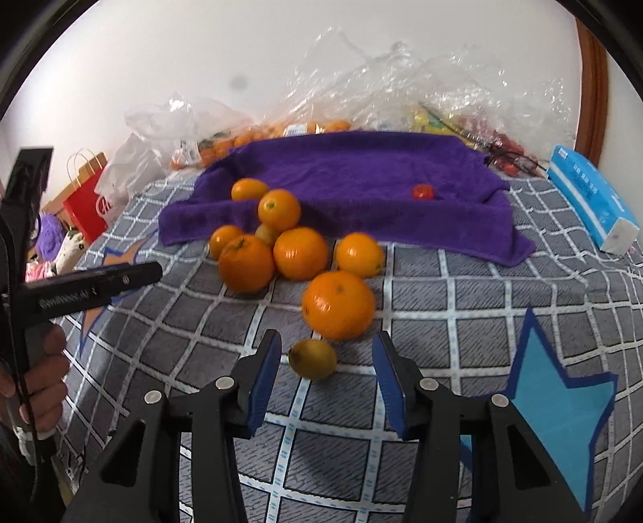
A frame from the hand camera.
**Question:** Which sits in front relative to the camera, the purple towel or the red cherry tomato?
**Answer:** The red cherry tomato.

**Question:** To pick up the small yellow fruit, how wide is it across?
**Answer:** About 24 mm.

